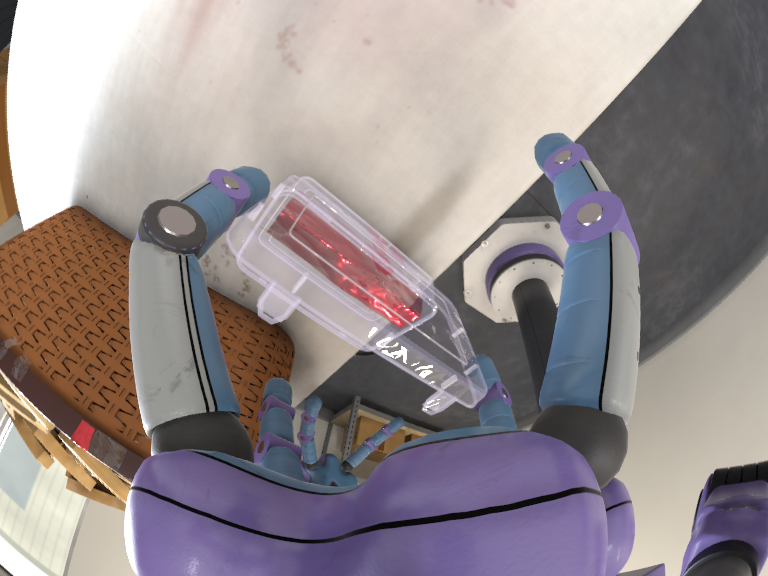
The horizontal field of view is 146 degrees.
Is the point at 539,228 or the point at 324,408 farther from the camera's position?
the point at 324,408

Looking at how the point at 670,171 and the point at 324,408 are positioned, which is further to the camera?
the point at 324,408

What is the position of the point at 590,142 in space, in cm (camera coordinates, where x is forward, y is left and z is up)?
(77.7, -70.3, 49.6)

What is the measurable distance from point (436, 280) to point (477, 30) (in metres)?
1.118

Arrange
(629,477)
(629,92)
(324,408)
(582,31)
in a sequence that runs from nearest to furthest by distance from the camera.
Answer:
(582,31) → (629,92) → (629,477) → (324,408)

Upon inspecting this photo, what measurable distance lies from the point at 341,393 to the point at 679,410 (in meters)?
2.139

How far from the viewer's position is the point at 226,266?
32.4 centimetres

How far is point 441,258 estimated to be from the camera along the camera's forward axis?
28.4 centimetres

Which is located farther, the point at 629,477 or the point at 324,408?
the point at 324,408

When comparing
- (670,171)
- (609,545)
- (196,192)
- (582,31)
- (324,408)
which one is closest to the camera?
(609,545)

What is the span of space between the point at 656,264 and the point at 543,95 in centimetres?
143.9

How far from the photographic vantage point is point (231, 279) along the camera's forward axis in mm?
336

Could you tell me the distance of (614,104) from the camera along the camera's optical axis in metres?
0.666

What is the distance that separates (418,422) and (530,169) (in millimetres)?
2239

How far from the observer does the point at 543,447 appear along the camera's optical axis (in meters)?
0.028

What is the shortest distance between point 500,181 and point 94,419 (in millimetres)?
400

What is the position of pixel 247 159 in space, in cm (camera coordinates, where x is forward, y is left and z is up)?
(23.7, 12.3, 11.6)

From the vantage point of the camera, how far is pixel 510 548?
19mm

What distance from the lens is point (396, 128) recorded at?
21.0cm

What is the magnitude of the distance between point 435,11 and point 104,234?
0.458 metres

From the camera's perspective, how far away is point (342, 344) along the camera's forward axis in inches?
15.27

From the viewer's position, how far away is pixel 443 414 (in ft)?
6.626

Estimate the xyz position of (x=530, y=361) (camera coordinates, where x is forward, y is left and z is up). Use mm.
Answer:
(824, -444, -223)
